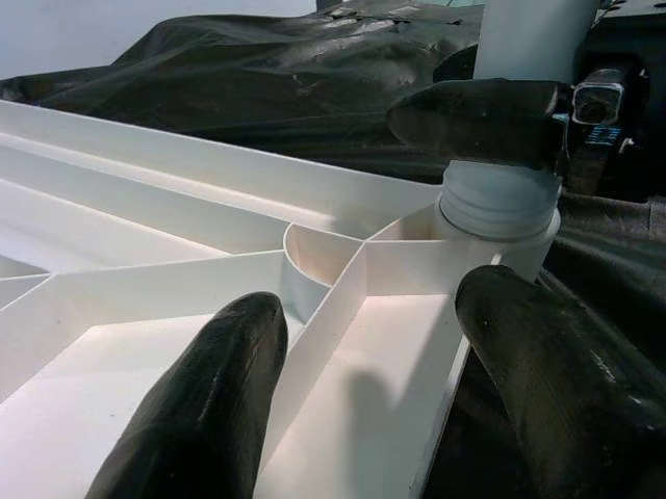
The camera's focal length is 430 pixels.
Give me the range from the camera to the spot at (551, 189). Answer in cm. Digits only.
15.6
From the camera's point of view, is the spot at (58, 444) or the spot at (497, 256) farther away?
spot at (497, 256)
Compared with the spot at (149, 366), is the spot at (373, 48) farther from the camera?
Yes.
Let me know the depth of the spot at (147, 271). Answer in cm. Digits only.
17.3
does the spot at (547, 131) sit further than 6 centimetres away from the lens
Yes.
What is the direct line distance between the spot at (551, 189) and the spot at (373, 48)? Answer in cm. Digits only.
30.9
